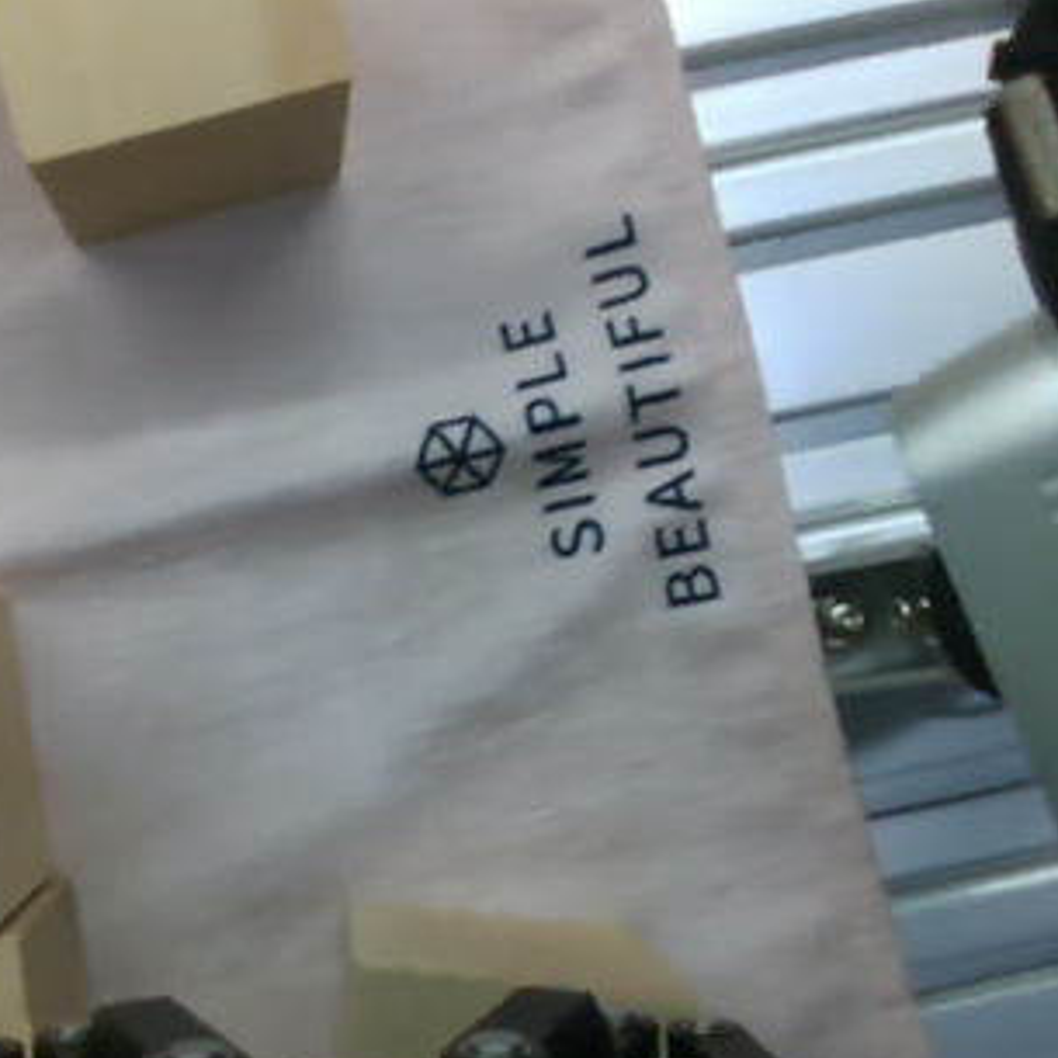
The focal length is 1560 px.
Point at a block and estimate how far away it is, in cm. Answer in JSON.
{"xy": [175, 71], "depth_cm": 27.0}
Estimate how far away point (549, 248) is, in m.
0.33
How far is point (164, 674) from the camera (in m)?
0.33
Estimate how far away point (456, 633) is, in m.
0.33
